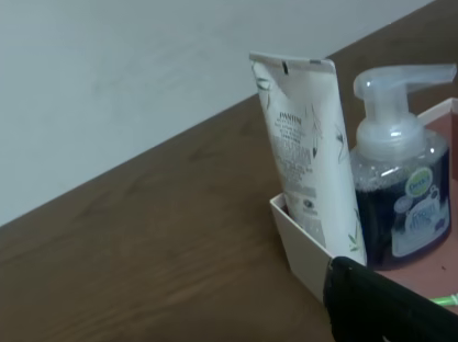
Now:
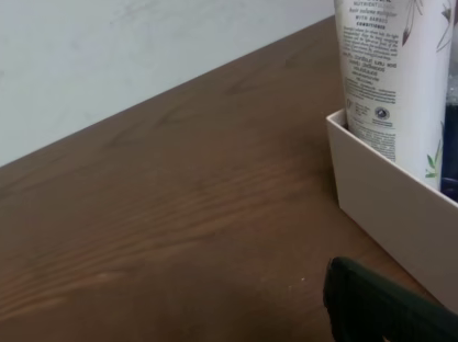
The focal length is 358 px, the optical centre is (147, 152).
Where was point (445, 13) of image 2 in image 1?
[338, 138]
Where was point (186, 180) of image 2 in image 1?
[157, 249]
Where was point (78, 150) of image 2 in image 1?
[54, 220]
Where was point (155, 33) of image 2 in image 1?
[121, 106]
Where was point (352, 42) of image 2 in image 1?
[279, 148]
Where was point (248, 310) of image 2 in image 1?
out of view
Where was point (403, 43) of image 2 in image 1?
[314, 156]
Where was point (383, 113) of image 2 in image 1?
[309, 204]
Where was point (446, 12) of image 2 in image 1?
[339, 137]
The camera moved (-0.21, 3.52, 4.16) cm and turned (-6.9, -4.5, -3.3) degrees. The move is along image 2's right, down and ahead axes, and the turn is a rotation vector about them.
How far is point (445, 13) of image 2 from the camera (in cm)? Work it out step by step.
In image 1: (338, 138)
Lens distortion: small
Without the rotation = (338, 138) rotated by (6.9, 4.5, 3.3) degrees = (380, 105)
Shift in y = 105 - 13 = 92 px
Pixels from centre = 105 - 152 = -47 px
Depth = (focal length * move down - pixels from centre * move ahead) / shift = (358 * 3.52 - (-47) * 4.16) / 92 = (1260.16 - (-195.52)) / 92 = 1455.68 / 92 = 15.8 cm
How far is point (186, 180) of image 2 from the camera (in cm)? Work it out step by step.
In image 1: (157, 249)
Lens distortion: small
Without the rotation = (157, 249) rotated by (6.9, 4.5, 3.3) degrees = (180, 206)
Shift in y = 206 - 180 = 26 px
Pixels from centre = 206 - 152 = 54 px
Depth = (focal length * move down - pixels from centre * move ahead) / shift = (358 * 3.52 - 54 * 4.16) / 26 = (1260.16 - 224.64) / 26 = 1035.52 / 26 = 39.8 cm
